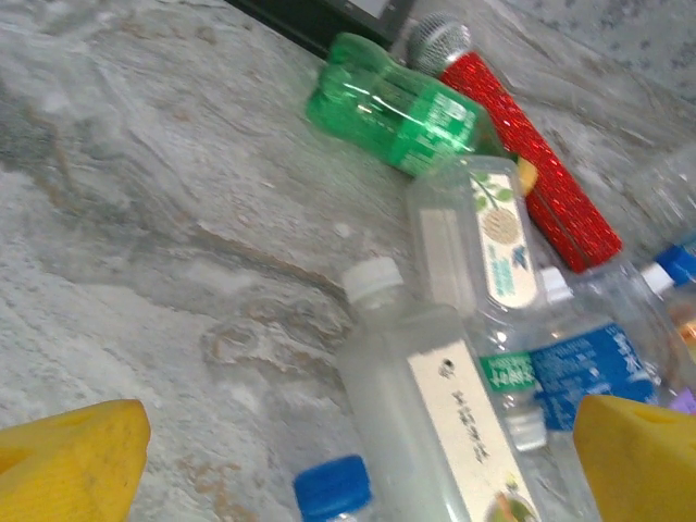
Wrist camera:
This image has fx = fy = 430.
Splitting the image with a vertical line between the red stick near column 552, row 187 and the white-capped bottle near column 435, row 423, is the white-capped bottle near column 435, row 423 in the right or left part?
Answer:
left
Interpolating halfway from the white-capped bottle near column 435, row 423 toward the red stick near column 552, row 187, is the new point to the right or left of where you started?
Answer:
right
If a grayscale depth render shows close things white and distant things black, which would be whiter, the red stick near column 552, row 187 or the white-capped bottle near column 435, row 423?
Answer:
the white-capped bottle
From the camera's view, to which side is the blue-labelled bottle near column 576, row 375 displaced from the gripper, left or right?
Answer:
right
